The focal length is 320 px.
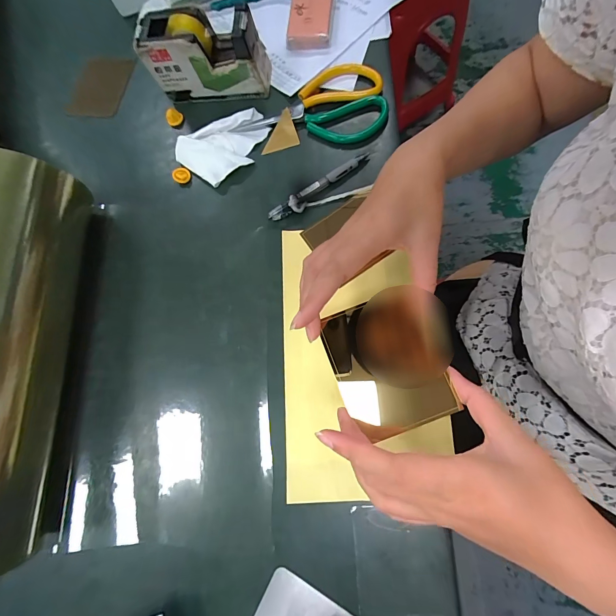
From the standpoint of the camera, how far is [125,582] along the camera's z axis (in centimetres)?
30.1

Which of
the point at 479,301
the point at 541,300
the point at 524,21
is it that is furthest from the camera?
the point at 524,21

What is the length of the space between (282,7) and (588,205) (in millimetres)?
474

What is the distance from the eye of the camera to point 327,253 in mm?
233

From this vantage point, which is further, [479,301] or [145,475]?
[479,301]

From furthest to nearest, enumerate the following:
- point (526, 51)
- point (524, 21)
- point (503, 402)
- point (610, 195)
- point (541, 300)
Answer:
1. point (524, 21)
2. point (503, 402)
3. point (526, 51)
4. point (541, 300)
5. point (610, 195)

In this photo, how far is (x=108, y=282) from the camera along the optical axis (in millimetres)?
358

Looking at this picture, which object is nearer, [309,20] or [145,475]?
[145,475]

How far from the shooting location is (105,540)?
12.02 inches

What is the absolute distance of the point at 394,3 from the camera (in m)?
0.40

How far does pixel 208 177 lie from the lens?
0.38 meters

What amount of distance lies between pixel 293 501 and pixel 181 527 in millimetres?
112

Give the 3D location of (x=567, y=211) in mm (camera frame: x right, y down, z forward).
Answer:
(177, -66, 211)

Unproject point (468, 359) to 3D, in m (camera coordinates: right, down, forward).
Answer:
(0.215, 0.067, 0.423)

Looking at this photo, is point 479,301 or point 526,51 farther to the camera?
point 479,301

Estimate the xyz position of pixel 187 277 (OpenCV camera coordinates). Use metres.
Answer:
(-0.134, -0.035, 0.356)

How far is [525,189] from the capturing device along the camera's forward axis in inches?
41.50

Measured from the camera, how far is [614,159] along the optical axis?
0.18 meters

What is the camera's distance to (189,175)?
39.0cm

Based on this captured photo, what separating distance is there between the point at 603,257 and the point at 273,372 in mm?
282

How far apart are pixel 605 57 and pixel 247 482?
0.43 m

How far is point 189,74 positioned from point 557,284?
0.45 metres

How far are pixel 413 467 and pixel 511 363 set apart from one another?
25.6 cm
